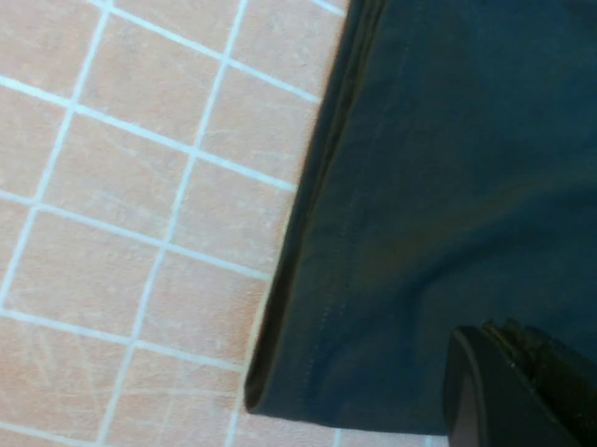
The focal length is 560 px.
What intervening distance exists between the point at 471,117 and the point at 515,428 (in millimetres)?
198

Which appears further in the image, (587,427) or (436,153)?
(436,153)

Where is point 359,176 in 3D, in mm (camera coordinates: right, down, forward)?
(26, -20, 242)

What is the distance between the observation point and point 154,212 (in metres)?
0.221

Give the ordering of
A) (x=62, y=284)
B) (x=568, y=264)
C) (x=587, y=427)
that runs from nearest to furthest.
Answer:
1. (x=587, y=427)
2. (x=62, y=284)
3. (x=568, y=264)

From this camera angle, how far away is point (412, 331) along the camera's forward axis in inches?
9.84

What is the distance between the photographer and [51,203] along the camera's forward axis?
0.206 metres

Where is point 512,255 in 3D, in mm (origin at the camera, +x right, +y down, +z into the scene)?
(100, 15, 267)

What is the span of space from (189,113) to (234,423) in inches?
5.10

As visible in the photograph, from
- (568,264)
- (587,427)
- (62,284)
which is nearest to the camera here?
(587,427)

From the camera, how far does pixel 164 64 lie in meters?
0.223

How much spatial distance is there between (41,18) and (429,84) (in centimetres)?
16.1

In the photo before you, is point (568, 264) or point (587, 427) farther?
point (568, 264)

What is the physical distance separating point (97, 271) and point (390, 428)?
5.65 inches

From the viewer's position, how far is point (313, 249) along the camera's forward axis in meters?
0.238

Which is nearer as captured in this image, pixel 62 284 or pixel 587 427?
pixel 587 427

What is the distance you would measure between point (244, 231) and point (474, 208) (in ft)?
0.352

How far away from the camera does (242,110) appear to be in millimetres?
236

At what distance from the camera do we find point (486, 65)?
26.3 cm

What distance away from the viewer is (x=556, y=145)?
0.908 feet

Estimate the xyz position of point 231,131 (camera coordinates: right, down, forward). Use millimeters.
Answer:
(-28, -38, 234)

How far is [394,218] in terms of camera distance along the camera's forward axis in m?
0.248

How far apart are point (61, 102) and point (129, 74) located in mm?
28
